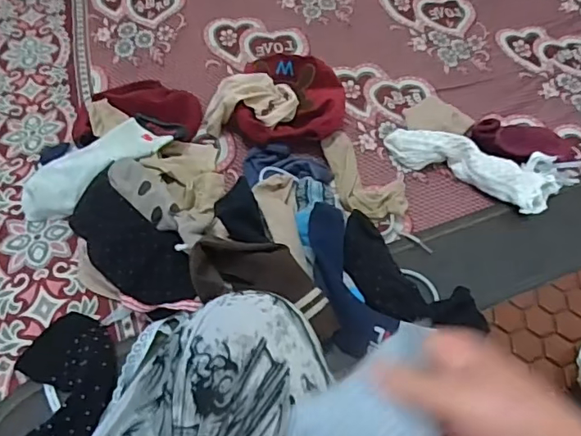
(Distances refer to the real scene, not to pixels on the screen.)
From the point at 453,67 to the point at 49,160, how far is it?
0.610m

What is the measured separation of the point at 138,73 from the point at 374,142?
14.63 inches

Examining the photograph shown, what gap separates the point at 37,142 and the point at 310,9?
19.78 inches

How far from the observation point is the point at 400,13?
92.7 centimetres

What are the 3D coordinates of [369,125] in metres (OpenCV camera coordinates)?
(0.112, -0.132, 0.760)

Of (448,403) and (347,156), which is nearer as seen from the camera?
(448,403)

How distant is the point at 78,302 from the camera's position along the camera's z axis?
571 mm

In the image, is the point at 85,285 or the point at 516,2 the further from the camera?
the point at 516,2

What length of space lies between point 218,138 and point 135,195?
0.202m

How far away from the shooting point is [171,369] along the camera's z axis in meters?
0.399

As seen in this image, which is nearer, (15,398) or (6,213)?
(15,398)

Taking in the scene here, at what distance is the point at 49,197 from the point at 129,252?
0.529 feet

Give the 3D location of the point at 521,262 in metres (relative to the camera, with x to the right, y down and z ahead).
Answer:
(0.261, 0.051, 0.603)

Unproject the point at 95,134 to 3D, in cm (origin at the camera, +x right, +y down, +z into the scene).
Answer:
(-24.3, -10.4, 66.4)

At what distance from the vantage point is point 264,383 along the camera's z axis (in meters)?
0.377

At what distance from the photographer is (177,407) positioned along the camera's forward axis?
0.385m

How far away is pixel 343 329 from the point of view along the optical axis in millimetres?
506

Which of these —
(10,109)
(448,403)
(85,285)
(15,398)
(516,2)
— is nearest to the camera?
(448,403)

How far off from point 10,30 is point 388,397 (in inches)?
32.85

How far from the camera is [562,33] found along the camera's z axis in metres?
0.910

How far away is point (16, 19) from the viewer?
0.867 m

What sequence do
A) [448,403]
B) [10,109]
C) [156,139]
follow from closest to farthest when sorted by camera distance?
[448,403], [156,139], [10,109]

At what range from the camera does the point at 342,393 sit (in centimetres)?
34.1
